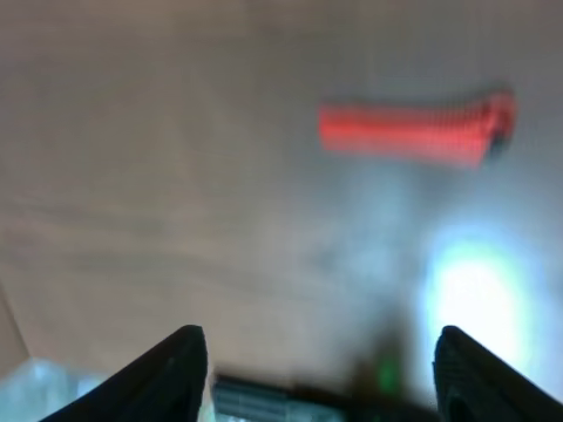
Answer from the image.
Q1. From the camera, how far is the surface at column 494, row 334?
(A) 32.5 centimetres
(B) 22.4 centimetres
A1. A

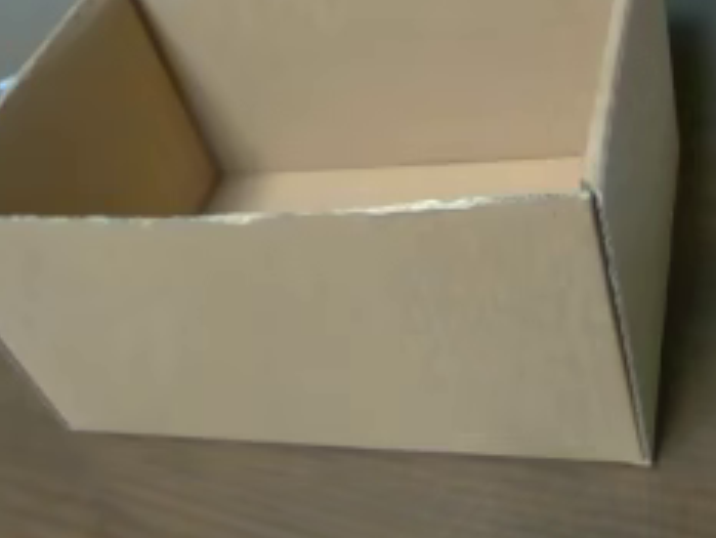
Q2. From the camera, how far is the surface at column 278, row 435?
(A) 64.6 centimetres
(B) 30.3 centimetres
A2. B

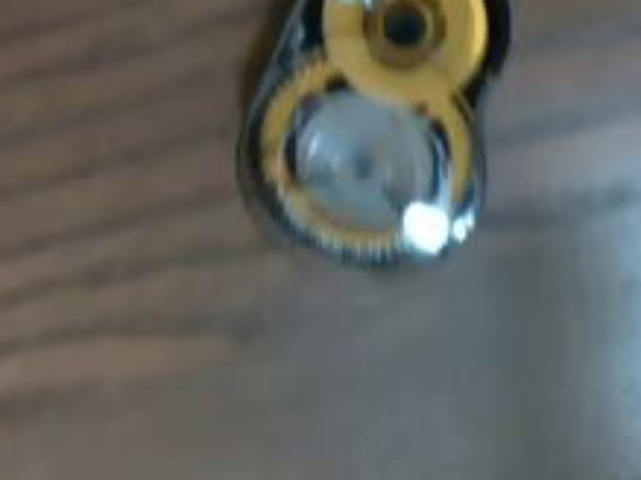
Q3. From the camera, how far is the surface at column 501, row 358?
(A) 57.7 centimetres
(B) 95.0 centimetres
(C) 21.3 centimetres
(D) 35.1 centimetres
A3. C

